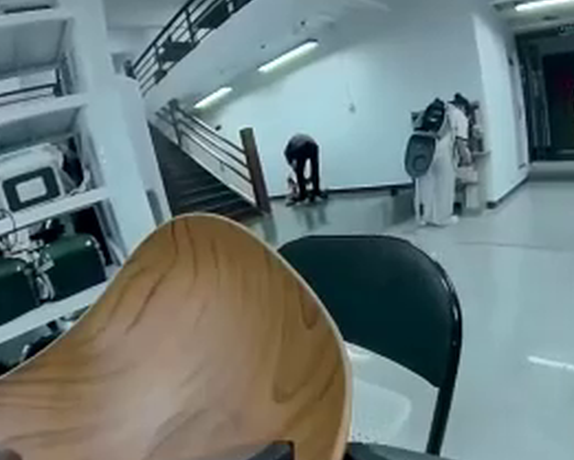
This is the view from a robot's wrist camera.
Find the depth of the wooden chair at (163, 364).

18.6 centimeters

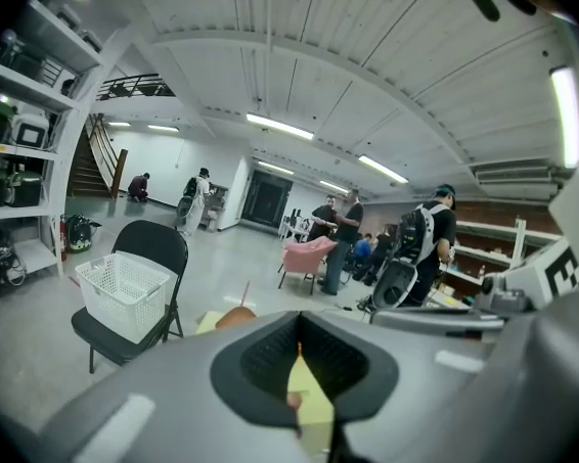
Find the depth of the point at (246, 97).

223.8 centimeters

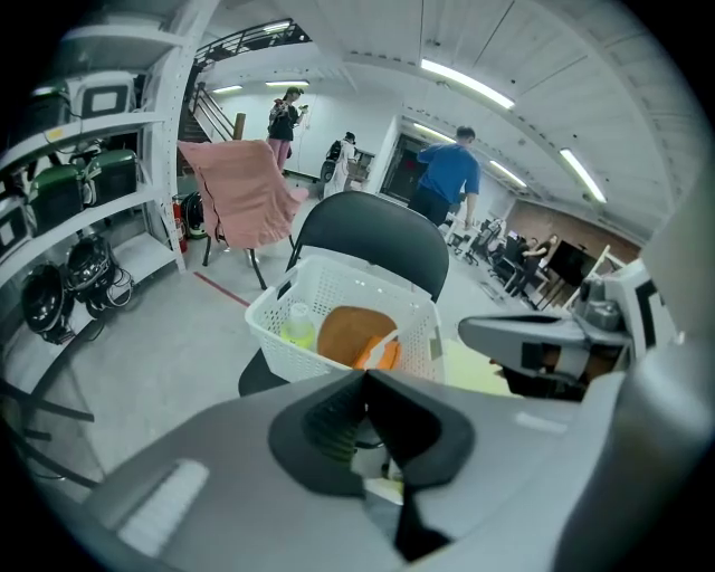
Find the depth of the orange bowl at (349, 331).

46.8 centimeters

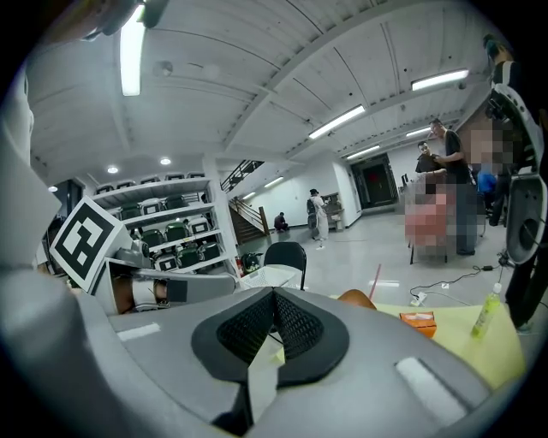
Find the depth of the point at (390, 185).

451.6 centimeters

